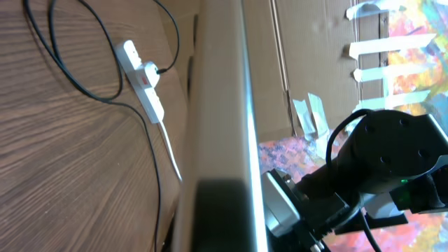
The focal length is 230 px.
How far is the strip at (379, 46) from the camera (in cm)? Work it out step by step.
Physical span ~ 33.1 cm
Opposite edges: (349, 51), (430, 40)
Apparent span = sqrt((430 - 349)**2 + (51 - 40)**2) = 82 px
Depth = focal length * physical span / apparent span = 230 * 33.1 / 82 = 92.8 cm
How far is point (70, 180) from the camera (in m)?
0.296
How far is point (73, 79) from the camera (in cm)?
33.6
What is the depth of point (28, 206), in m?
0.236
